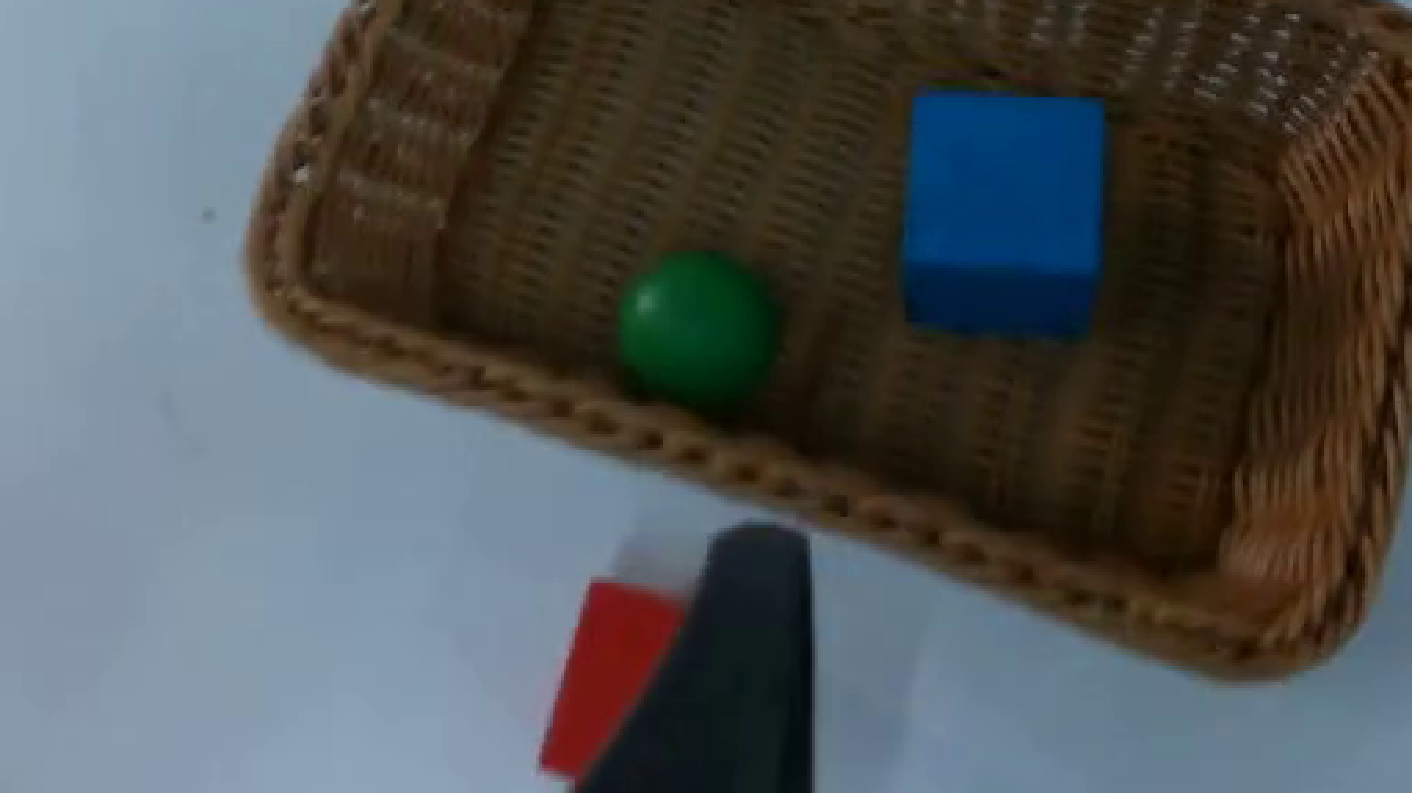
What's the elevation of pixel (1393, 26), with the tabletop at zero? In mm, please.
57 mm

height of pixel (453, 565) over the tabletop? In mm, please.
0 mm

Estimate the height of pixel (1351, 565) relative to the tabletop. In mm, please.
65 mm

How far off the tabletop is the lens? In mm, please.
470 mm

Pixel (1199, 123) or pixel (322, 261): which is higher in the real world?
pixel (322, 261)

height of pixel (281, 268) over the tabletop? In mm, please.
66 mm

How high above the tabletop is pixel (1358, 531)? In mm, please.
65 mm

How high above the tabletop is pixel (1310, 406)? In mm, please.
40 mm

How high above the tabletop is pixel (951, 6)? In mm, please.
31 mm

